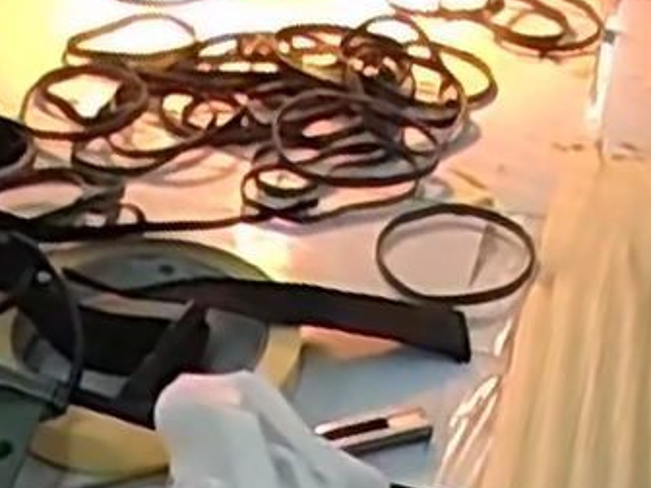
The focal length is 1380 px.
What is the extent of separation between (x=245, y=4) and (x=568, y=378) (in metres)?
0.346

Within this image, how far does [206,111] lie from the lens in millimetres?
595

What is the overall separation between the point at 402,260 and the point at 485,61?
0.181m

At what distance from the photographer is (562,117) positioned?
617 millimetres

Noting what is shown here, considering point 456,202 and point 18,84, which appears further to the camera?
point 18,84

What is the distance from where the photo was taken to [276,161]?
557 millimetres

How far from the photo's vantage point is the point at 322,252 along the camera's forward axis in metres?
0.498

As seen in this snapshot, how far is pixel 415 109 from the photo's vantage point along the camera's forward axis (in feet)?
1.933

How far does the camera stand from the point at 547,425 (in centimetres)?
42.4

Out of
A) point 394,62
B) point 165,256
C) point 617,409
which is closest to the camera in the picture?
point 617,409

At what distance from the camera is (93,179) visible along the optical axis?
1.807 ft

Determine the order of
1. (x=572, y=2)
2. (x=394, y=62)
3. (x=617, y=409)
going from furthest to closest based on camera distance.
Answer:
1. (x=572, y=2)
2. (x=394, y=62)
3. (x=617, y=409)

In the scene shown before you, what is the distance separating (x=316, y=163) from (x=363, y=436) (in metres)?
0.169

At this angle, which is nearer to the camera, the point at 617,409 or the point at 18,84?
the point at 617,409

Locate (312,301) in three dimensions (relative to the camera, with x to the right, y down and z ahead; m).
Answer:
(-0.004, 0.019, 0.470)

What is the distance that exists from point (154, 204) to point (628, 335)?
0.191 metres

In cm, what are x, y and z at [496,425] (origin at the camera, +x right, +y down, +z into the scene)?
(5.3, 5.6, 42.3)

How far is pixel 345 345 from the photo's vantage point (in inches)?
18.15

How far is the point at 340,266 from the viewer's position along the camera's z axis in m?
0.491

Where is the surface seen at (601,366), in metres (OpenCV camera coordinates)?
(0.091, 0.041, 0.450)

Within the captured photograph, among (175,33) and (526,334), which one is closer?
(526,334)

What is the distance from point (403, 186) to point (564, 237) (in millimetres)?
69

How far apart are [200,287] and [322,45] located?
0.206m
